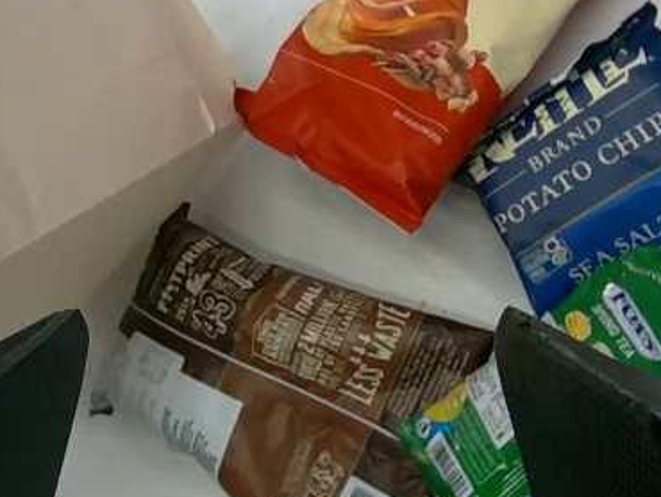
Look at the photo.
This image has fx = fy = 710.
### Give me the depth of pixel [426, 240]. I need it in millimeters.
456 mm.

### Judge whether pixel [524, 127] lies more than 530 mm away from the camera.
No

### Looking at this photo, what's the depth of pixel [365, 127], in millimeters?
It's about 391 mm away.

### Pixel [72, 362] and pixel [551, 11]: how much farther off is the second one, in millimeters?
It's 253 mm farther away.

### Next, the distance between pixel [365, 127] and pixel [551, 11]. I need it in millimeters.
Around 122 mm, point to point.

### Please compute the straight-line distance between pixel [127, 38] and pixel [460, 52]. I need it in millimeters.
Best guess: 193 mm.

